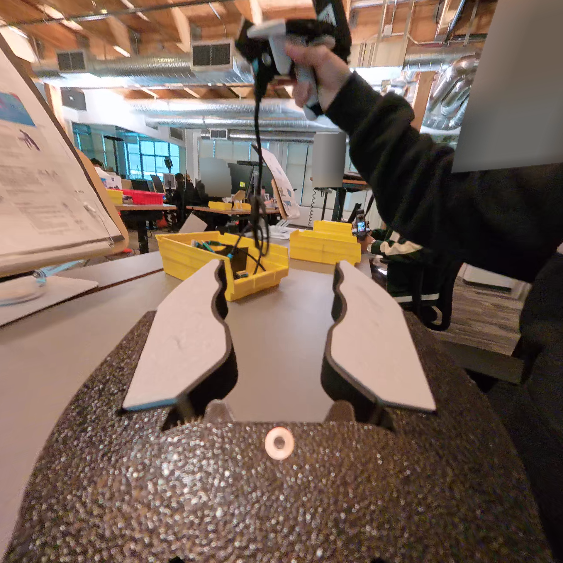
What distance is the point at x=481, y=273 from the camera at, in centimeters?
348.0
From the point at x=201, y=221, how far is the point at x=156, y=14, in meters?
2.810
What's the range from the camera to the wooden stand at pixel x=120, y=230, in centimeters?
52.7
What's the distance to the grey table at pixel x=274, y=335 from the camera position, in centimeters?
41.0
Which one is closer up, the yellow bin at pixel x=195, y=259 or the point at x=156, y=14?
yellow bin at pixel x=195, y=259
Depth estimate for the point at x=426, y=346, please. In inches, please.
3.0
